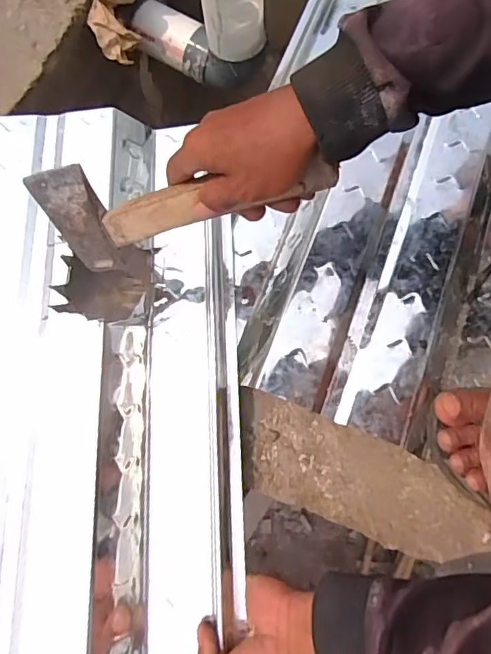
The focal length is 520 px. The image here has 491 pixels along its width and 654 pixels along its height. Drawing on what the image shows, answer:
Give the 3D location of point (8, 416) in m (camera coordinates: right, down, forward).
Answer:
(-0.213, 0.074, 0.497)

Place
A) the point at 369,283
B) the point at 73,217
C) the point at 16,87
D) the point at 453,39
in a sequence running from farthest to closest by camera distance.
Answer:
the point at 16,87 → the point at 369,283 → the point at 73,217 → the point at 453,39

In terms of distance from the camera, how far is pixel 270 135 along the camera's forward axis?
0.30 m

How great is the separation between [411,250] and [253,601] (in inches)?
13.06

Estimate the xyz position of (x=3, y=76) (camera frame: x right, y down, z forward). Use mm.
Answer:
(-300, -311, 606)

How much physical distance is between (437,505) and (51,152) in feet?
1.68

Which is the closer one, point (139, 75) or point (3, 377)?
point (3, 377)

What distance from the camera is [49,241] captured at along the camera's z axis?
50.3 centimetres

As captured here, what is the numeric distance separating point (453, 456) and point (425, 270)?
0.17 m

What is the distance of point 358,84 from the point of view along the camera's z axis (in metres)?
0.27

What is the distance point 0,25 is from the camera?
62.4cm

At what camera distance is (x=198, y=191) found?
0.36m

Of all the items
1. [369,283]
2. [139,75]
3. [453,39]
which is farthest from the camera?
[139,75]

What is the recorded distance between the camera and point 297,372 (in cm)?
48.4

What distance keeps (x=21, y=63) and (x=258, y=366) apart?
48.2 cm

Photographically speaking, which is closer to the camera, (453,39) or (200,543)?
(453,39)

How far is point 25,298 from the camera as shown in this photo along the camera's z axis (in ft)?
1.70

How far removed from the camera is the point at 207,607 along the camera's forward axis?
49.8 centimetres

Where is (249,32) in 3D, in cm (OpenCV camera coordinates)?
(0.4, -36.5, 58.9)

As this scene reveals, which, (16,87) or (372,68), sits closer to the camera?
(372,68)

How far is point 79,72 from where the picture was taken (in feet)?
2.66

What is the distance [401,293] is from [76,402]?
31.2 cm

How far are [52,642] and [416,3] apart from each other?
20.10 inches
